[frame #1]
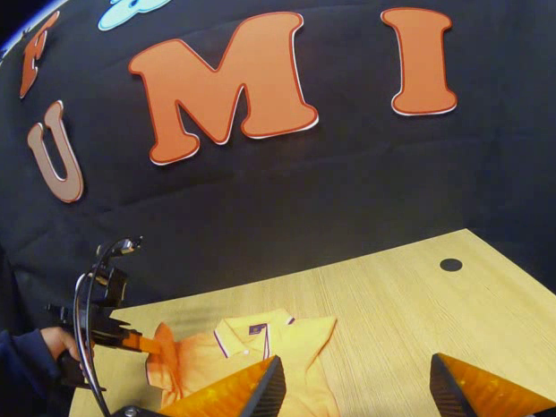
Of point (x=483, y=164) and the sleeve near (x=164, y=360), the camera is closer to the sleeve near (x=164, y=360).
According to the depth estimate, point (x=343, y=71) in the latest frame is 18.6 in from the camera.
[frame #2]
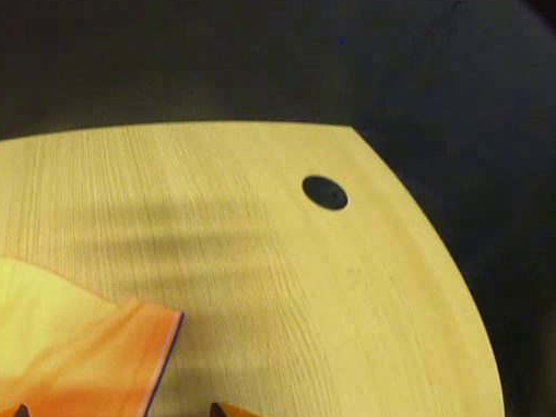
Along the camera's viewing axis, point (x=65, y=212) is 10.1 in out.
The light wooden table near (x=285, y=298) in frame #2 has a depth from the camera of 10.4 in.
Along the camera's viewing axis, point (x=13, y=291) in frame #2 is 7.3 in out.
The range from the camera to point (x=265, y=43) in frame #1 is 17.7 in.
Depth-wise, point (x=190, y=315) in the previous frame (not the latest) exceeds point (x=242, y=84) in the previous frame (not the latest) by 5.5 in.
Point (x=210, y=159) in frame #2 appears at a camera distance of 14.2 in.
